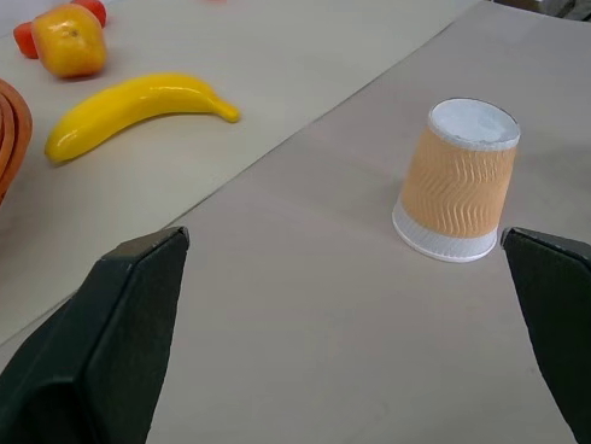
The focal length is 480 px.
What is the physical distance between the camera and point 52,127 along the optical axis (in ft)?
1.365

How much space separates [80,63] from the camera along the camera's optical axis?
46.7cm

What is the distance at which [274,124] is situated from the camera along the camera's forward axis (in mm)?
425

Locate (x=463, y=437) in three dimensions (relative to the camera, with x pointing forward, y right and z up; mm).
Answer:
(222, 79, -101)

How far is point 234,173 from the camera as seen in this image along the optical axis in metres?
0.372

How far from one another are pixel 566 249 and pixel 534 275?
0.010 meters

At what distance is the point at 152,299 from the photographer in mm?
80

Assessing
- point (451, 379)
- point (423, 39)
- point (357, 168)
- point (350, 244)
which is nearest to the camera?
point (451, 379)

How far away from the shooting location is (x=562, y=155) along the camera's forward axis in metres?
0.396

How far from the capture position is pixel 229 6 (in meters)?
0.656

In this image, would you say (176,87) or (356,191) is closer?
(356,191)

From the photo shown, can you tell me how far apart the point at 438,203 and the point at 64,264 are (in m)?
0.235

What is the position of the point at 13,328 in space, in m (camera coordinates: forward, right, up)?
(0.265, -0.156, -0.059)

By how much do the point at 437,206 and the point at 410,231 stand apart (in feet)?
0.096

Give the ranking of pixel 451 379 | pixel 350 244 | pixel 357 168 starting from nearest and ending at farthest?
1. pixel 451 379
2. pixel 350 244
3. pixel 357 168

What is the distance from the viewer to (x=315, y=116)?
1.433ft

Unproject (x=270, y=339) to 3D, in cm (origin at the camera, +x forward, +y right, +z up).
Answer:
(26.1, -1.3, -6.4)

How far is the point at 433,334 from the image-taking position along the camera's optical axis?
0.264 metres

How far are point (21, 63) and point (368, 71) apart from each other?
0.376m

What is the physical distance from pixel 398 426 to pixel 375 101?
319mm

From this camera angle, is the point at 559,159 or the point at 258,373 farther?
the point at 559,159

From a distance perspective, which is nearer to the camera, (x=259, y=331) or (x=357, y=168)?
(x=259, y=331)

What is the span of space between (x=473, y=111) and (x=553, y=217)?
0.114m
